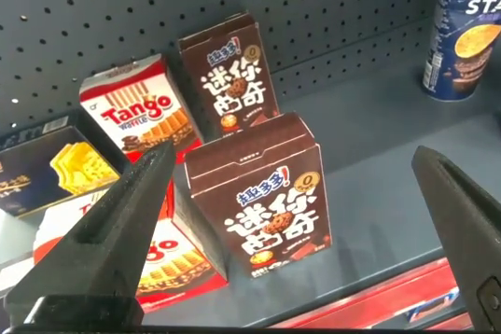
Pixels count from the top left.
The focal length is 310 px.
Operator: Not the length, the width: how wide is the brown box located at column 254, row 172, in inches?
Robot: 3.5 inches.
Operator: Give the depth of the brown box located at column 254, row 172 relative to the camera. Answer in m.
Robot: 0.203 meters.
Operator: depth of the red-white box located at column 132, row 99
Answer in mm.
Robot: 352 millimeters.
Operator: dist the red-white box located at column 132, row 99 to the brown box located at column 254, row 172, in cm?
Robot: 22.7 centimeters.
